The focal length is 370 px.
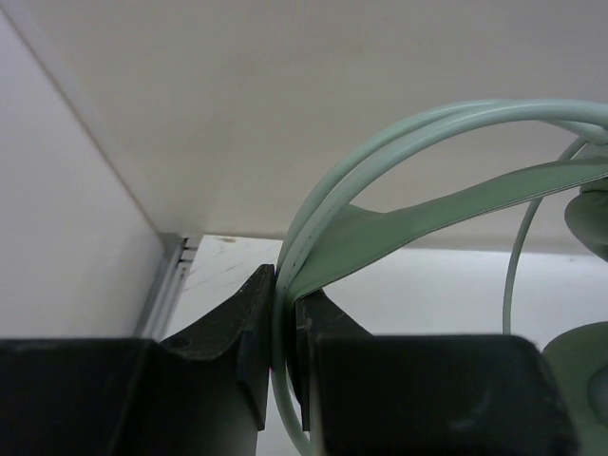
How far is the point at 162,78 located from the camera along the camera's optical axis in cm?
46.9

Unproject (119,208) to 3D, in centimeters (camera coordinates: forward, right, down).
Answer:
(65.8, -33.4, -4.4)

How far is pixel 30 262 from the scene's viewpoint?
48.6cm

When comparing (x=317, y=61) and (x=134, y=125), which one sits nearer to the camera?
(x=317, y=61)

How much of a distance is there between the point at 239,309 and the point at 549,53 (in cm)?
43.7

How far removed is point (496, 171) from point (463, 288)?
0.207 m

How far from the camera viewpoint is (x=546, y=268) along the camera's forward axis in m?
0.620

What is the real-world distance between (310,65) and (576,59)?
0.276m

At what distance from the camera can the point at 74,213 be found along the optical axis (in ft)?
1.831

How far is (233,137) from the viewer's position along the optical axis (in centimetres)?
53.2

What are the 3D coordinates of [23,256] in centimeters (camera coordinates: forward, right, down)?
(47.5, -36.6, 3.0)

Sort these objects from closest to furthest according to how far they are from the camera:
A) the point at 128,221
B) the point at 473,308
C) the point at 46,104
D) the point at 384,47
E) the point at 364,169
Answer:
the point at 364,169
the point at 384,47
the point at 46,104
the point at 473,308
the point at 128,221

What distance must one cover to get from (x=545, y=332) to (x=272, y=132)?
1.656 ft

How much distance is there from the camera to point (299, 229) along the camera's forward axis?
125 millimetres

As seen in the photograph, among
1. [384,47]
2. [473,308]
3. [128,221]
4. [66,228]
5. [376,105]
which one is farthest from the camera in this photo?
[128,221]

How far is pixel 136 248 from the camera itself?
2.344ft

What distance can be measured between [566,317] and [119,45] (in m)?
0.731

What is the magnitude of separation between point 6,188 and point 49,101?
0.139 metres

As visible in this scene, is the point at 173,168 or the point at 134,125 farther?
the point at 173,168

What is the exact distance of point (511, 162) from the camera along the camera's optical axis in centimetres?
49.3

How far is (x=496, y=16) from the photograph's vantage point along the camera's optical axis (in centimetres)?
35.5

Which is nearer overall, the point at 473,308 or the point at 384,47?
the point at 384,47

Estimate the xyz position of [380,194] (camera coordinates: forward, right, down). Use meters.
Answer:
(0.582, 0.116, -0.061)
